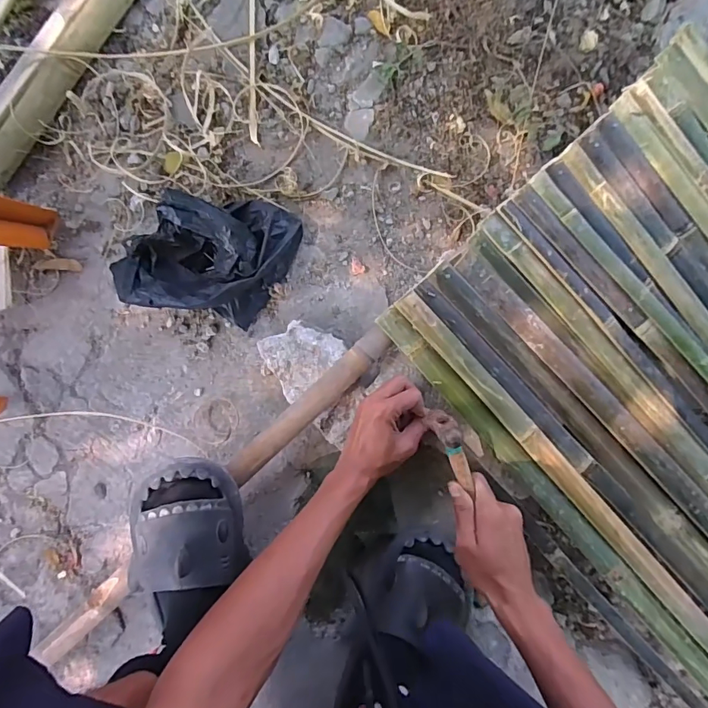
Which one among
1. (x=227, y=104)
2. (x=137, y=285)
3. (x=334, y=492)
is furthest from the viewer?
(x=227, y=104)

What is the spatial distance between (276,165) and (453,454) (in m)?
0.47

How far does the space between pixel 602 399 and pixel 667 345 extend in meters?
0.12

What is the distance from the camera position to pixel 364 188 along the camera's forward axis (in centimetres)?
66.1

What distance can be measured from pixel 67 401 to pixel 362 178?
1.758ft

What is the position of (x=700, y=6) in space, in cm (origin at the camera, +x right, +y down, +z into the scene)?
(51.0, -51.3, 70.1)

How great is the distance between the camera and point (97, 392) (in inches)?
24.97

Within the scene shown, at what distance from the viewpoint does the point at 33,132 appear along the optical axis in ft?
2.00

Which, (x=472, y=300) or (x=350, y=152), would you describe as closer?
(x=472, y=300)

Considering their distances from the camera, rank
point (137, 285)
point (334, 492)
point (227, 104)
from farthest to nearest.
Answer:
point (227, 104) → point (137, 285) → point (334, 492)

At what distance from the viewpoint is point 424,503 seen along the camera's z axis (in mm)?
661

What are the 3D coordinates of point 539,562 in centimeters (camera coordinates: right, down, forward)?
(26.3, 29.7, 65.4)

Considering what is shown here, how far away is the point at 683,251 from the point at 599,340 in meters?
0.17

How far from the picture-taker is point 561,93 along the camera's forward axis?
0.67 m

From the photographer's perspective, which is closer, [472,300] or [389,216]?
[472,300]

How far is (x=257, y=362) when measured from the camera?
0.64 m

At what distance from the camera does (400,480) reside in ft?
2.16

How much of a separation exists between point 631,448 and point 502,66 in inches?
21.60

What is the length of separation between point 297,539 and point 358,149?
1.738 ft

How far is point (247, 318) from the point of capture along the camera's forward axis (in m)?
0.63

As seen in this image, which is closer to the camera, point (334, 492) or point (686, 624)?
point (334, 492)

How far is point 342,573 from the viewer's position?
0.64 metres

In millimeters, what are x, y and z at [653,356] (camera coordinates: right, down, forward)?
(386, 4, 605)
